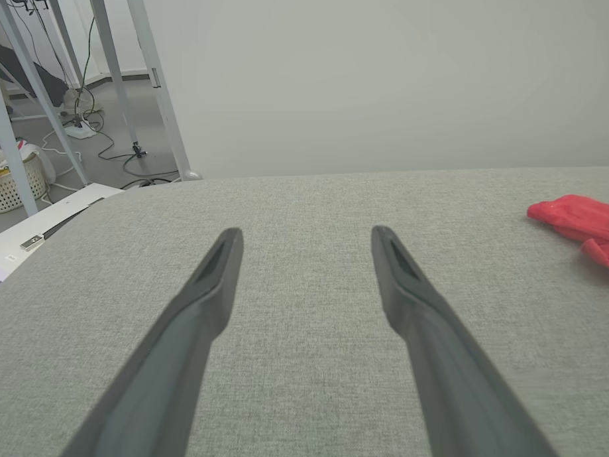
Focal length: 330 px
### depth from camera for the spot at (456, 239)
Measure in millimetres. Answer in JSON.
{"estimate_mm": 259}

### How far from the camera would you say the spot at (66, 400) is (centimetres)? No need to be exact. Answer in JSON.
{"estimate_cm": 18}

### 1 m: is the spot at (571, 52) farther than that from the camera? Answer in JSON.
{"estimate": false}

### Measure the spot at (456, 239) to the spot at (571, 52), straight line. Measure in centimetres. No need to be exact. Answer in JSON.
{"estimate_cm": 42}

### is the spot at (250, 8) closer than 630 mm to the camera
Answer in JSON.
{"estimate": true}

